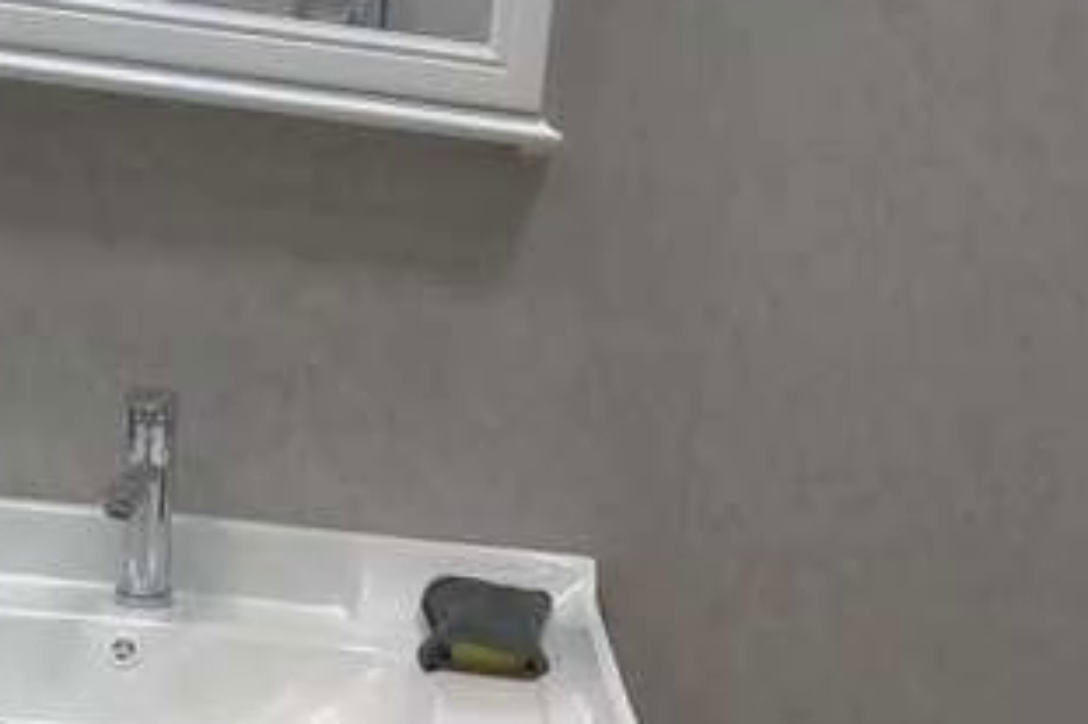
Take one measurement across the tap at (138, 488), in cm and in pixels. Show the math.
Real size ≈ 19.3 cm
Endpoints: (134, 606), (142, 390)
Apparent size = √((142 − 134)² + (606 − 390)²) = 216 px
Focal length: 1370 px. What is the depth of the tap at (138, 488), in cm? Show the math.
Distance = focal length × real size ÷ apparent size = 1370 × 19.3 ÷ 216 = 122.4 cm
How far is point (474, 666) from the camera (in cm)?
112.4
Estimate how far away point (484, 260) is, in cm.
125.2
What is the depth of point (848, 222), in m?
1.27
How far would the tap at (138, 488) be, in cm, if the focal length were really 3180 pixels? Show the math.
Distance = focal length × real size ÷ apparent size = 3180 × 19.3 ÷ 216 = 284.1 cm
